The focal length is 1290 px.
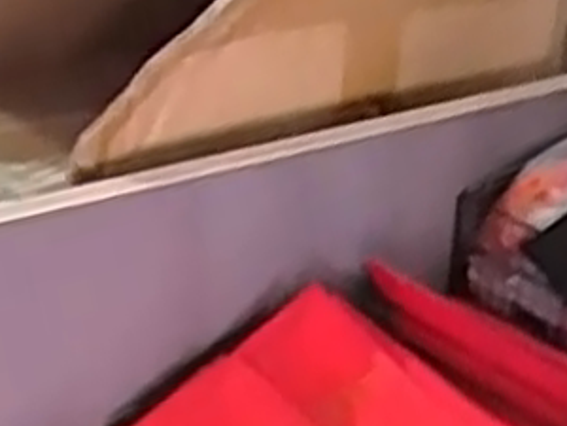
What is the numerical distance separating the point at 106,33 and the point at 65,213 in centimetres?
51.1

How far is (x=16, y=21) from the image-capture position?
3.707 feet

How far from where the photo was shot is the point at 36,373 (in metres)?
0.708

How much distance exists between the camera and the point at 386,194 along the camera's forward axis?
0.846 meters

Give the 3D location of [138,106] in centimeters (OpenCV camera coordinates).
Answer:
(-8.4, -6.2, 76.4)

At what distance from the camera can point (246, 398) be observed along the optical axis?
74.1 centimetres

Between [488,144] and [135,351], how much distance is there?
301 millimetres

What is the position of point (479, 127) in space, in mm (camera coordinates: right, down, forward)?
(134, -58, 888)

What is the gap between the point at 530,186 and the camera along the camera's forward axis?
0.888 m

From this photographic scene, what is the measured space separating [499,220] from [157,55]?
27.1cm

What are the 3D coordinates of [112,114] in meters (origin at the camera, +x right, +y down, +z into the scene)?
(-0.097, -0.056, 0.745)

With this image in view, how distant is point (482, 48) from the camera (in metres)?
0.993

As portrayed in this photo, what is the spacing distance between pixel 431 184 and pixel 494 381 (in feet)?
0.557

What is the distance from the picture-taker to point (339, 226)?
82.4cm

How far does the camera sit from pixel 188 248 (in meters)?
0.749

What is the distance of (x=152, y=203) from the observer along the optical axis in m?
0.721
